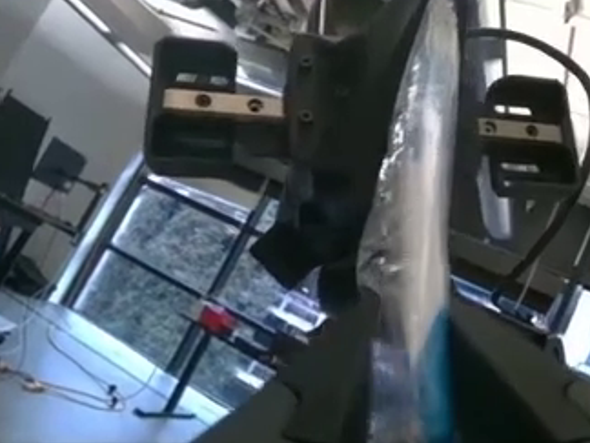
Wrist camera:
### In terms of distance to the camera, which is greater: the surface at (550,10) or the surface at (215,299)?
surface at (215,299)

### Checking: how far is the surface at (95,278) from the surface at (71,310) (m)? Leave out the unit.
0.33

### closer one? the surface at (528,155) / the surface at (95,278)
surface at (528,155)

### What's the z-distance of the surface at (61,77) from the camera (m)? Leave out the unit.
4.62

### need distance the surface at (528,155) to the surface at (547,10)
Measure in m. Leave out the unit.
3.02

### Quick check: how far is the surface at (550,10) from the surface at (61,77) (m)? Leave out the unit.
3.52

